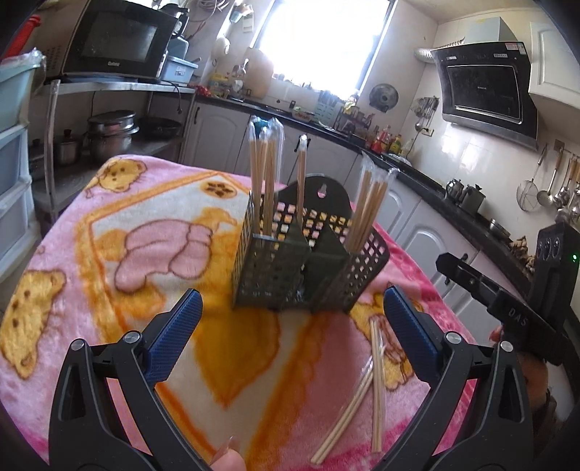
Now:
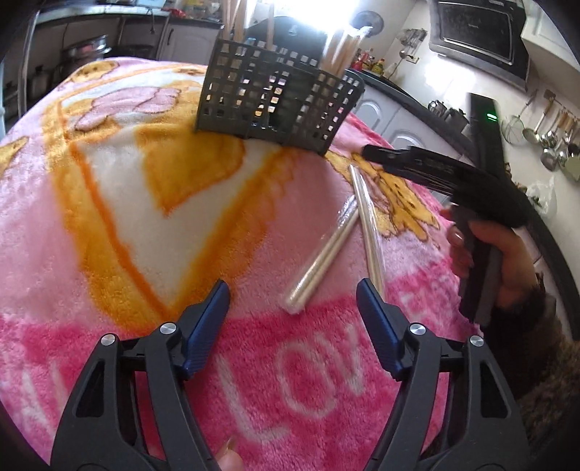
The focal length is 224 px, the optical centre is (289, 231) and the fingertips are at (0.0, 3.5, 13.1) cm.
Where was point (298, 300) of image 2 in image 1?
[319, 459]
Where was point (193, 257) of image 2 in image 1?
[250, 438]
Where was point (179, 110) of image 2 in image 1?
[215, 270]
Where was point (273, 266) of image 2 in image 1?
[304, 438]
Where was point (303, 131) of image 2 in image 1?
[331, 299]
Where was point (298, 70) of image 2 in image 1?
[328, 256]
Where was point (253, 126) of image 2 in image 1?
[286, 302]
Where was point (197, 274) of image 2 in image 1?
[254, 448]
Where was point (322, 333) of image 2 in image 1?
out of view
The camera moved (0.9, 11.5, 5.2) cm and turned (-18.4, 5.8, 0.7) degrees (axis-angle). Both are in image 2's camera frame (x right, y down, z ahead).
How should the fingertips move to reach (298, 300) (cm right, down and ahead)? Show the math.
Match in image 1: (319, 459)
Lens distortion: too large to triangulate
Depth by eye ≈ 12.8 cm
Right of the camera ≈ 0.5 cm
Down from the camera ≈ 4.1 cm
From the fingertips = (right, down, depth) - fingertips = (0.5, 4.1, 12.8) - (0.0, 3.5, 13.1) = (0.5, 0.6, -0.3) cm
Would closing now pinch that exact spot? yes
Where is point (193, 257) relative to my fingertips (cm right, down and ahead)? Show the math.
Match in image 1: (250, 438)
Lens distortion: too large to triangulate
Depth by eye ≈ 12.0 cm
Right of the camera ≈ -5.5 cm
Down from the camera ≈ 1.5 cm
From the fingertips = (right, down, depth) - fingertips = (-5.5, 1.5, 12.0) - (0.0, 3.5, 13.1) = (-5.5, -2.0, -1.1) cm
Would closing now pinch that exact spot? no
